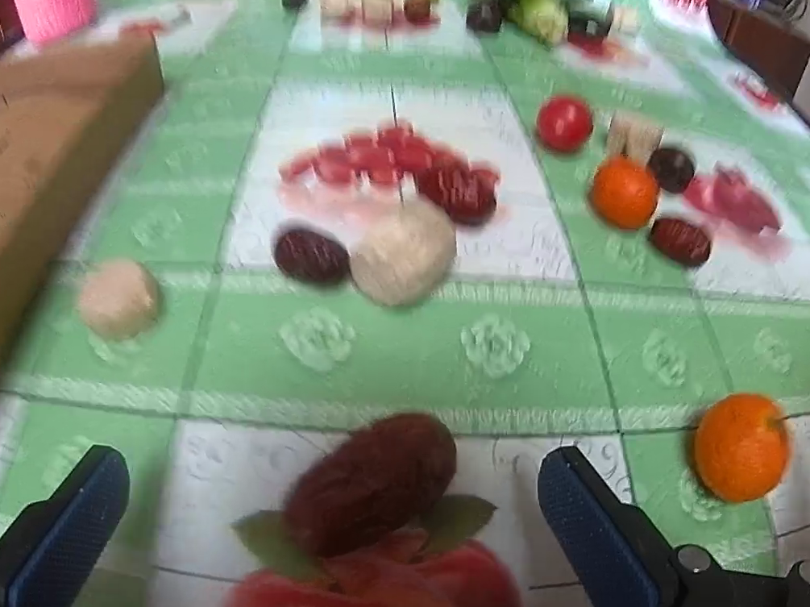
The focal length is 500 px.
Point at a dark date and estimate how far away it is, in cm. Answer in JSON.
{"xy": [312, 257], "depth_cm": 16.0}
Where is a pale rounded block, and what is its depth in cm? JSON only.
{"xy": [405, 251], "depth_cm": 14.9}
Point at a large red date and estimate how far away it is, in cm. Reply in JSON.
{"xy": [370, 495], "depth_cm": 10.2}
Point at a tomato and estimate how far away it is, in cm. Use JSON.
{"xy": [563, 122], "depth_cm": 20.2}
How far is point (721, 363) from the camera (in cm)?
14.5
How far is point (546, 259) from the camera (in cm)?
17.6
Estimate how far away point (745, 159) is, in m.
0.235
